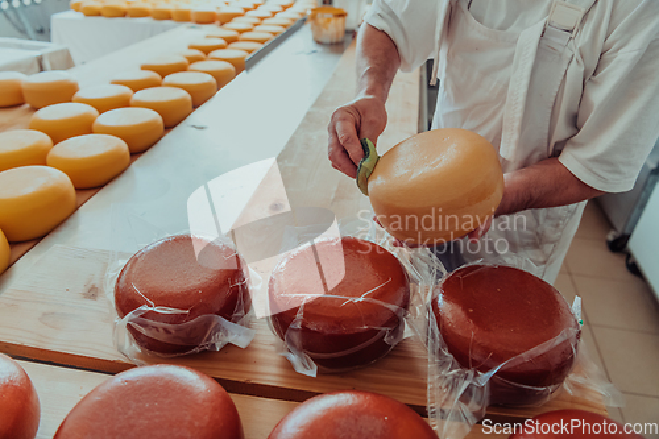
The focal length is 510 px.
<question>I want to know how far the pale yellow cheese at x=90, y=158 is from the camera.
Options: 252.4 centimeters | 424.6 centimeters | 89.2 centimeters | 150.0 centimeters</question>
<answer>150.0 centimeters</answer>
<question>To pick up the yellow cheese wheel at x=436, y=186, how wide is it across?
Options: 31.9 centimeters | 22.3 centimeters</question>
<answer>22.3 centimeters</answer>
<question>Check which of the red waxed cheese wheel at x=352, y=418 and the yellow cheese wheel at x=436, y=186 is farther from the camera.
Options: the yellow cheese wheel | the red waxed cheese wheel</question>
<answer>the yellow cheese wheel</answer>
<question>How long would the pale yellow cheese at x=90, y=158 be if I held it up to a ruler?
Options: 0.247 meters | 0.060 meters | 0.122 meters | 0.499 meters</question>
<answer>0.247 meters</answer>
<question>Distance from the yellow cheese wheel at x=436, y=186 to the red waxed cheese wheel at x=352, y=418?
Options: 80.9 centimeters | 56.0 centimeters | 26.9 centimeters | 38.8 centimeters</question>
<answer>38.8 centimeters</answer>
